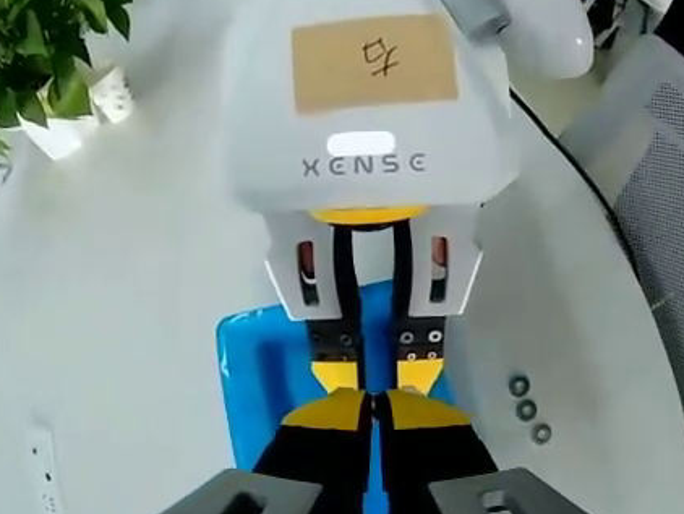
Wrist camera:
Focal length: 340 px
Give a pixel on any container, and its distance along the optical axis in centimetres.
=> (255, 365), 22 centimeters
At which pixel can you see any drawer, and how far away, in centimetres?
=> not in view
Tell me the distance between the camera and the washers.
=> about 19 centimeters
